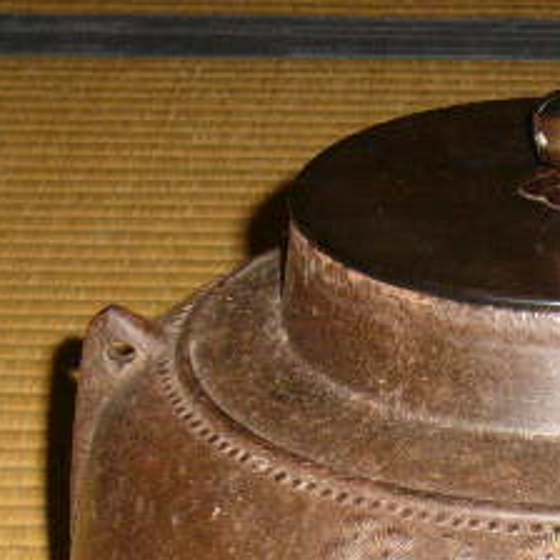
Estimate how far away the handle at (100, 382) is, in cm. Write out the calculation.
Endpoints: (165, 333), (69, 516)
True size ≈ 5.1 cm
Apparent size = sqrt((165 - 69)^2 + (516 - 333)^2) = 207 px
Focal length ≈ 3180 px
Depth = focal length * true size / apparent size = 3180 * 5.1 / 207 = 78.3 cm
